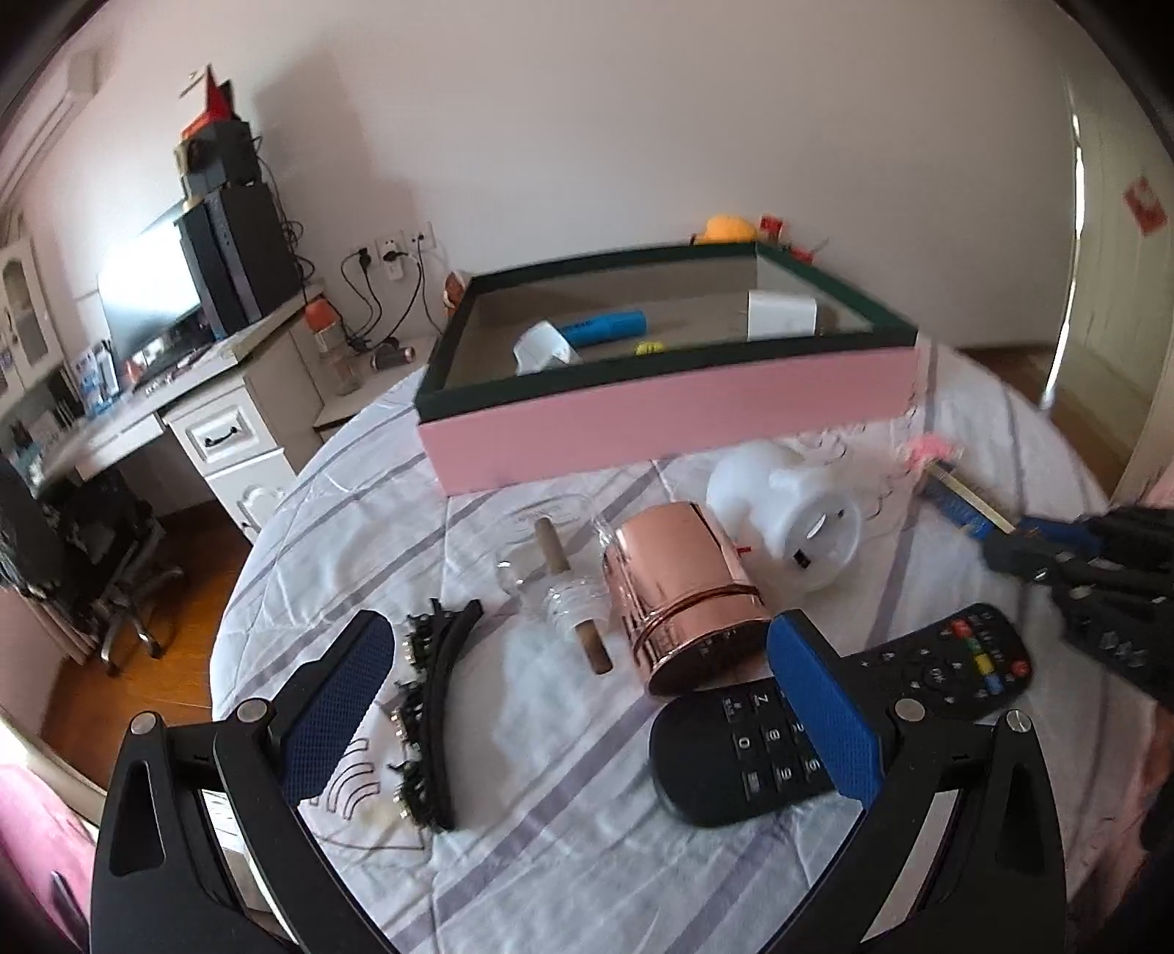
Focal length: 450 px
If this camera image were flipped horizontally once, which side of the black hair clip @ [434, 643] would the copper cup @ [687, 601] be on: right or left? left
If you walked around to the far side and faced the camera, would the black hair clip @ [434, 643] be on your left or right relative to the copper cup @ [687, 601]? right
